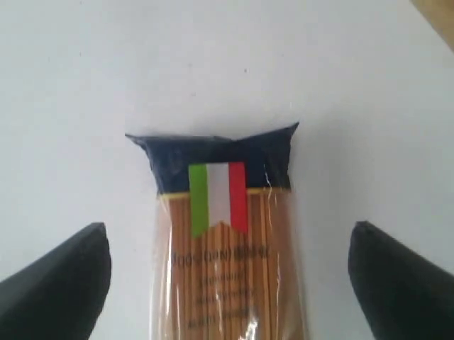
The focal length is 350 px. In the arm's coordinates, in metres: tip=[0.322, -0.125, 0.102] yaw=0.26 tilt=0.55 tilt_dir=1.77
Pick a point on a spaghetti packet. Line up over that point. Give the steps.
Spaghetti packet: at (224, 285)
Spot straight below the gripper: (225, 237)
Offset right in the picture ≈ 0.000 m
Offset up in the picture ≈ -0.023 m
Picture right, in the arm's axes = (cos(yaw), sin(yaw)) = (cos(0.26), sin(0.26)) = (0.966, 0.257)
Picture up, in the arm's axes = (-sin(yaw), cos(yaw)) = (-0.257, 0.966)
Move = offset right · picture right + offset up · picture up = 0.000 · (0.966, 0.257) + (-0.023) · (-0.257, 0.966) = (0.006, -0.022) m
New position = tip + move = (0.322, -0.125) + (0.006, -0.022) = (0.328, -0.147) m
Distance to move = √(0.006² + (-0.022)²) = 0.023 m
Lined up before the move (within 0.02 m)? 0.023 ≥ 0.02, so no
